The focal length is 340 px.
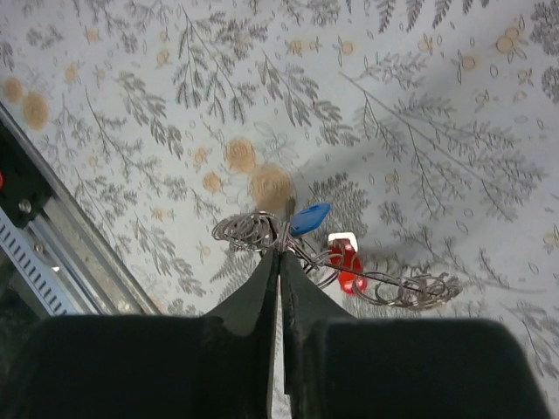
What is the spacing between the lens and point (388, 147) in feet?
0.870

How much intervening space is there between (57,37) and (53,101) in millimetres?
65

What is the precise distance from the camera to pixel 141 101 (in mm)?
331

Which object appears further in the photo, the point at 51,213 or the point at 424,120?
the point at 51,213

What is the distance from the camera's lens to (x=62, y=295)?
0.400m

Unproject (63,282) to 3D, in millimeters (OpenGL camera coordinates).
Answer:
(-257, -81, -396)

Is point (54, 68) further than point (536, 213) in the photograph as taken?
Yes

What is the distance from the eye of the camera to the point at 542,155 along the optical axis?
0.234 metres

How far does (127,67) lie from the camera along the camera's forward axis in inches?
13.04

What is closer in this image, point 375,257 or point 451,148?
point 451,148

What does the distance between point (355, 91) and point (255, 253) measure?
0.533 feet

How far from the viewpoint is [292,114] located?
0.938 ft

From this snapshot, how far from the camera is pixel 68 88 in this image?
358 millimetres

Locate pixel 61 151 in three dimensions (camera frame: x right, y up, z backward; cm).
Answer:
(-24.3, 6.8, -37.2)

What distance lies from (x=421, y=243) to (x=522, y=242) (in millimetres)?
69

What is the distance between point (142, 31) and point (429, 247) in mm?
322

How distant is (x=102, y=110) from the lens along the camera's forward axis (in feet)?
1.139

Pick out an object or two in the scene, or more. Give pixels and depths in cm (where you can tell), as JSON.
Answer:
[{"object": "blue key tag", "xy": [310, 219]}, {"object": "keyring", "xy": [251, 230]}, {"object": "red key tag", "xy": [348, 264], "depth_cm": 27.8}]
